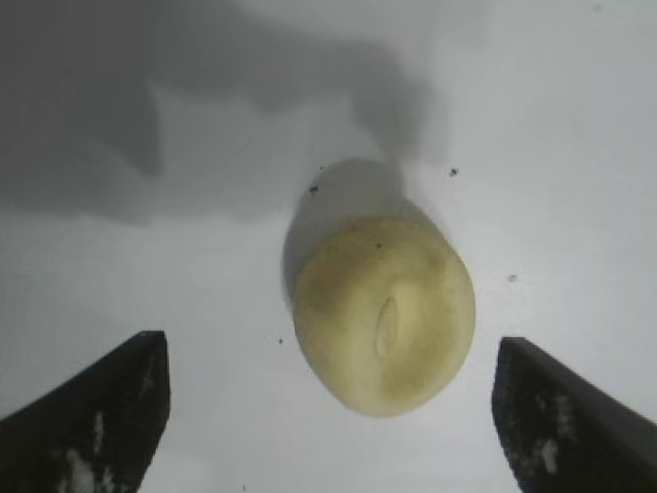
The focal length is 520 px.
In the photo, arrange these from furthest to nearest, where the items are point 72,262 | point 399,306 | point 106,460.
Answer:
point 72,262
point 399,306
point 106,460

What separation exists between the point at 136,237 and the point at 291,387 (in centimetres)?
7.7

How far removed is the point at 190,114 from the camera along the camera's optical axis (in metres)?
0.173

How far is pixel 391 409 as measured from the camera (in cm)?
16.1

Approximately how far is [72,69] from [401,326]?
131 mm

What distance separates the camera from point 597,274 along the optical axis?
18.3 cm

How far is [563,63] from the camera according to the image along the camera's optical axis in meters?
0.169

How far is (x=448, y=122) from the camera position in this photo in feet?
0.567

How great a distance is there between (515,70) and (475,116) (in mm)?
18

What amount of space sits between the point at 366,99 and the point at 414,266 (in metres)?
0.059

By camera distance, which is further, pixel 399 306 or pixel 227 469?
pixel 227 469

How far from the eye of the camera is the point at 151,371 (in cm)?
10.9

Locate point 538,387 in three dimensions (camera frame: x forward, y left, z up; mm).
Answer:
(100, -39, -29)

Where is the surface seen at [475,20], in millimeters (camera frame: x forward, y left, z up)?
(166, -45, 67)

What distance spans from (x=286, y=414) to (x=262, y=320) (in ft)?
0.123

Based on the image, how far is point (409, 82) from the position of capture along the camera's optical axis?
0.170 m

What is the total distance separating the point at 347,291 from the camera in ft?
0.475

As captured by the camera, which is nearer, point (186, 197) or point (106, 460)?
point (106, 460)

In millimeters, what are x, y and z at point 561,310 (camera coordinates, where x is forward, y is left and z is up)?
(186, -80, -27)

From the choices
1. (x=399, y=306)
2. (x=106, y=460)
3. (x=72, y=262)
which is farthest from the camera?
(x=72, y=262)

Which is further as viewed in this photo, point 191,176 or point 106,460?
point 191,176

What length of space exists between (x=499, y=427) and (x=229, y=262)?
10.3cm

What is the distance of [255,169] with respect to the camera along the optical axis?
17.7cm
